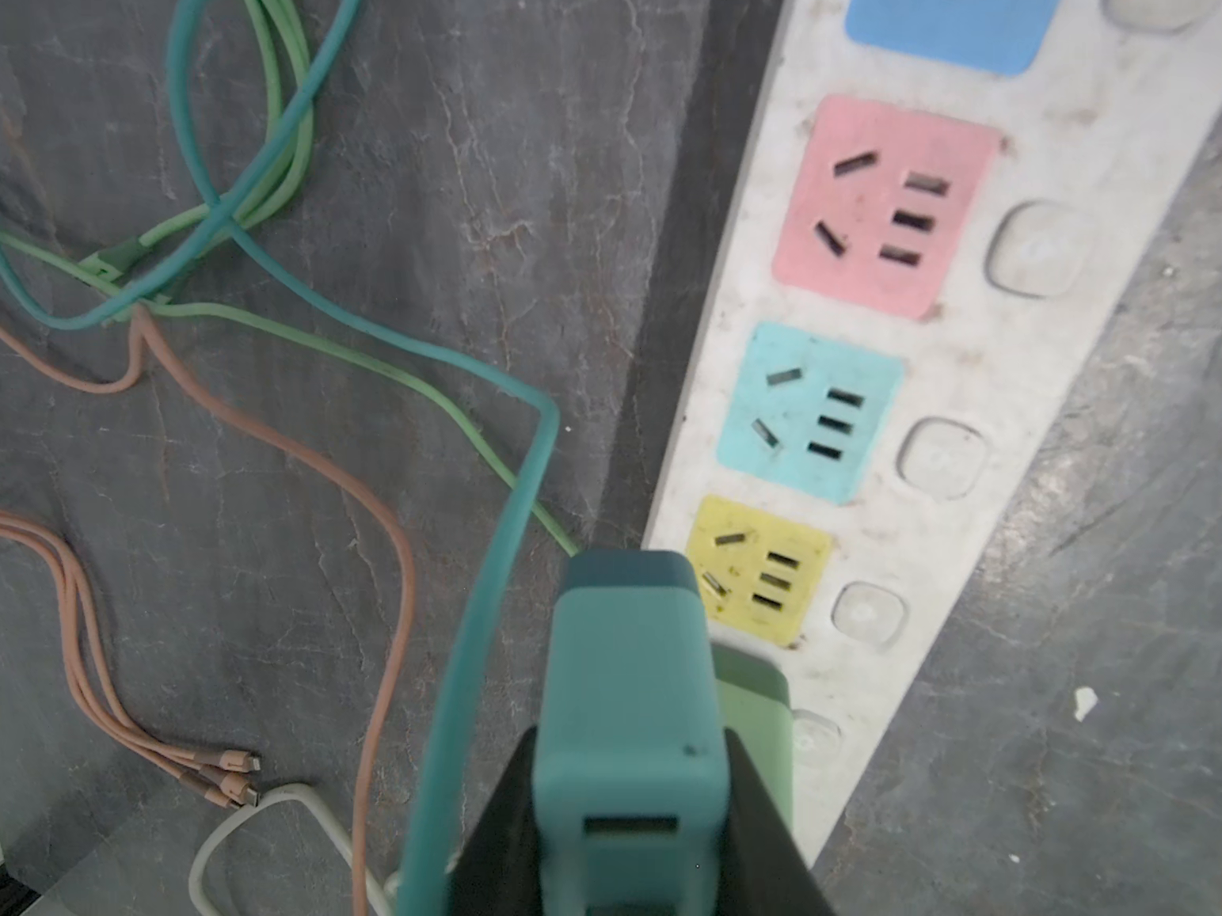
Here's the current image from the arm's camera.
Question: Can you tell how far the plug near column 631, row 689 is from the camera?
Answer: 7.6cm or so.

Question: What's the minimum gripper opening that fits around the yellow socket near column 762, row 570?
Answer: It measures about 3.4cm.

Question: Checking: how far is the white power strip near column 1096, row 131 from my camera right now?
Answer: Somewhere near 9.5cm.

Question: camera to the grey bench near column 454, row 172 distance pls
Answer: Somewhere near 15.5cm.

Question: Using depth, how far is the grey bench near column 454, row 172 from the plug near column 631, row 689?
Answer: Close to 14.3cm.

